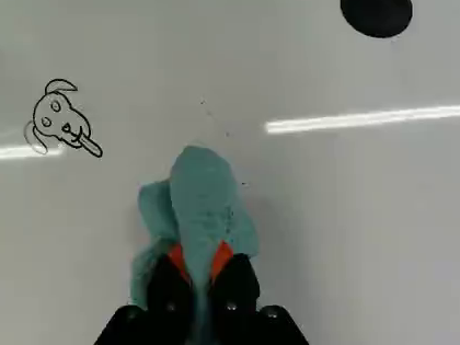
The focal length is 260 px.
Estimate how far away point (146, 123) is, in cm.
30.4
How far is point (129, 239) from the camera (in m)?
0.29
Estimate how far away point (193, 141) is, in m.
0.30
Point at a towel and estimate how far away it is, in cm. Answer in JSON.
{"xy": [206, 197], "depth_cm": 16.6}
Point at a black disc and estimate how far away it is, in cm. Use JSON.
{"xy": [377, 6], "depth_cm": 31.8}
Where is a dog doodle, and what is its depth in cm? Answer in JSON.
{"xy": [61, 125], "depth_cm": 30.5}
